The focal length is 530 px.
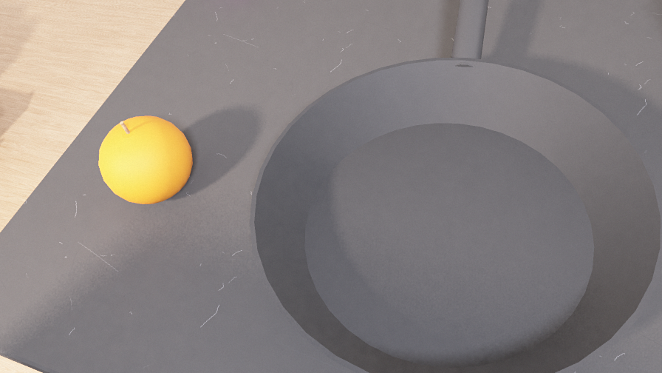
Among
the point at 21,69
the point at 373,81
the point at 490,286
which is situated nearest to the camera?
the point at 490,286

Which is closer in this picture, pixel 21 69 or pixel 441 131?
pixel 441 131

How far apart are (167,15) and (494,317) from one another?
1923 millimetres

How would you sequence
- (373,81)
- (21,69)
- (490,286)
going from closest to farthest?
1. (490,286)
2. (373,81)
3. (21,69)

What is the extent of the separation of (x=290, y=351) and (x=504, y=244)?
15.0cm

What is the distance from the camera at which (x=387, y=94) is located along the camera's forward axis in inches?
15.75

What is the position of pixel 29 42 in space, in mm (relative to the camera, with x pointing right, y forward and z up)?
(-1122, 1989, 535)

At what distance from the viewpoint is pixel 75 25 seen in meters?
2.011

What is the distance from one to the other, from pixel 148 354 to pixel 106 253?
0.298 feet

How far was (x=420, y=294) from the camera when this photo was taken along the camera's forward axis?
329 mm

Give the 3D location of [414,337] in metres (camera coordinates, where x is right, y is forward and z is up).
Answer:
(0.049, 0.314, -0.088)

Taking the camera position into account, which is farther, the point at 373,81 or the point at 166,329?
the point at 373,81

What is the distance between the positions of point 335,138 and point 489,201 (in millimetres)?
118

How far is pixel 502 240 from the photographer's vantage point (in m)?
0.342

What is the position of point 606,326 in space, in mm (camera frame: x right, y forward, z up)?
(140, 270, -71)

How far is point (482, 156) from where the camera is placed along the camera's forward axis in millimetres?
384

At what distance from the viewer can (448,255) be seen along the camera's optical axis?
1.122 feet

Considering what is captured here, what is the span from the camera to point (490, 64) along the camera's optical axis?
0.381 metres

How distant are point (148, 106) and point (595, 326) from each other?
38.7 cm

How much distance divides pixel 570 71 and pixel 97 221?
1.272ft

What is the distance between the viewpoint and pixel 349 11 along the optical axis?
20.24 inches

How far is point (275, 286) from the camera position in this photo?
0.305 meters
